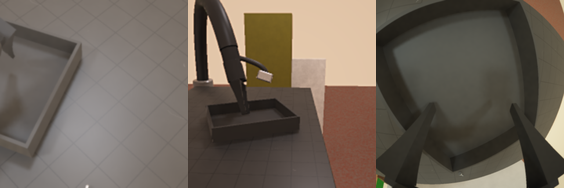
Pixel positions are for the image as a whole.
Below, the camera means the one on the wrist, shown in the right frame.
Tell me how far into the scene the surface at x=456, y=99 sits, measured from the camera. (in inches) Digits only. 4.4
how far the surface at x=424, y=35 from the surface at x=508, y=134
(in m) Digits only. 0.202
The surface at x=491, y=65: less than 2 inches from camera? no
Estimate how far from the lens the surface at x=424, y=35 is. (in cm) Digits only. 7.7
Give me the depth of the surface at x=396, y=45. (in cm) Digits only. 6.9
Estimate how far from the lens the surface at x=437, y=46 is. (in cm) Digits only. 8.6
